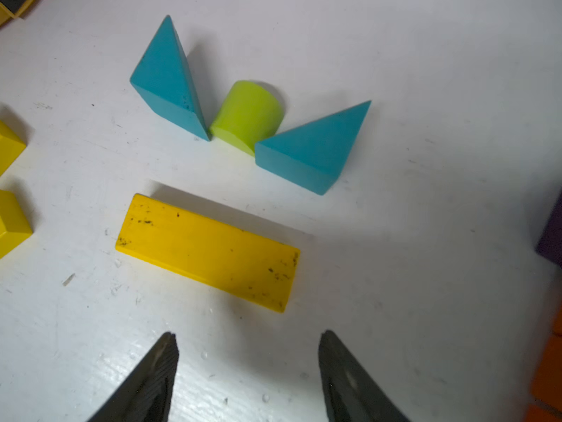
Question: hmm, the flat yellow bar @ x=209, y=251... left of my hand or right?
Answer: Confirmed: left.

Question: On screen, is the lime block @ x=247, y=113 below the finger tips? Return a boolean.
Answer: False.

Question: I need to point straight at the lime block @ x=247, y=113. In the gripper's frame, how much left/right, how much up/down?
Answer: You'd move 0.002 m left and 0.074 m up.

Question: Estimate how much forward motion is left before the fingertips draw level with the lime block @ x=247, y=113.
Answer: The lime block @ x=247, y=113: 0.071 m.

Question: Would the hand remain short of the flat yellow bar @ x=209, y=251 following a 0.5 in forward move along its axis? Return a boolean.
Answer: True

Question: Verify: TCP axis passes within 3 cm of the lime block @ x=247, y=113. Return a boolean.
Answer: False

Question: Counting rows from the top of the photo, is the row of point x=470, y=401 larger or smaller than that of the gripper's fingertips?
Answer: The row number is larger for point x=470, y=401.

